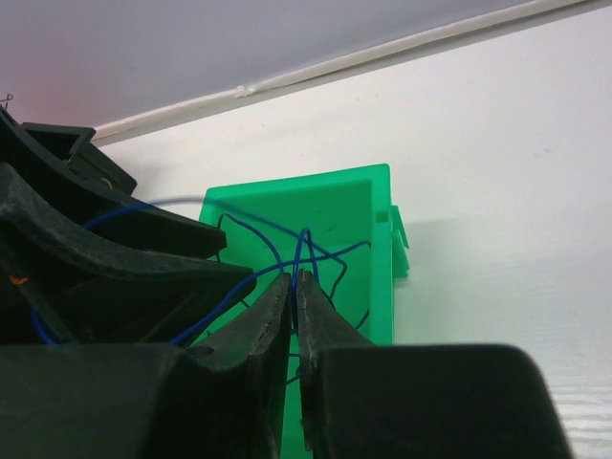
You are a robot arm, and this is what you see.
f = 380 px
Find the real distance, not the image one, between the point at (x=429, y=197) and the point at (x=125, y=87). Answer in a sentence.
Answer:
The direct distance between the point at (x=429, y=197) and the point at (x=125, y=87) works out to 38.8 centimetres.
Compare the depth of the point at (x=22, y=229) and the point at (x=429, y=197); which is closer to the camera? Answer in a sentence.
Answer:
Of the point at (x=22, y=229) and the point at (x=429, y=197), the shallower in depth is the point at (x=22, y=229).
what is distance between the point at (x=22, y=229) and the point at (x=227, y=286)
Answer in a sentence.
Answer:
The Euclidean distance from the point at (x=22, y=229) to the point at (x=227, y=286) measures 8.9 centimetres.
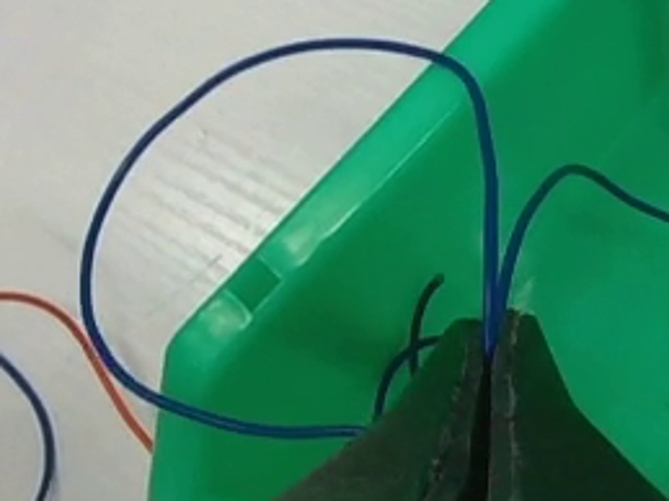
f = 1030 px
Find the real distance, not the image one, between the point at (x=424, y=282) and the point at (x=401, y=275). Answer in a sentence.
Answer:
The direct distance between the point at (x=424, y=282) and the point at (x=401, y=275) works out to 1.1 centimetres.
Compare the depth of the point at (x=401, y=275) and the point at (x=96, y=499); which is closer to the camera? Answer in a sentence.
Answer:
Of the point at (x=401, y=275) and the point at (x=96, y=499), the shallower in depth is the point at (x=401, y=275).
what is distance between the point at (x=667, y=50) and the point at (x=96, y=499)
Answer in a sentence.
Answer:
The Euclidean distance from the point at (x=667, y=50) to the point at (x=96, y=499) measures 16.6 centimetres.
